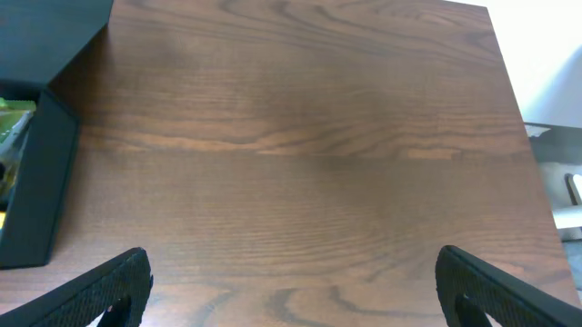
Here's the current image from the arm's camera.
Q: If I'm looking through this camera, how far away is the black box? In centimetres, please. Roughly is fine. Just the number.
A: 39
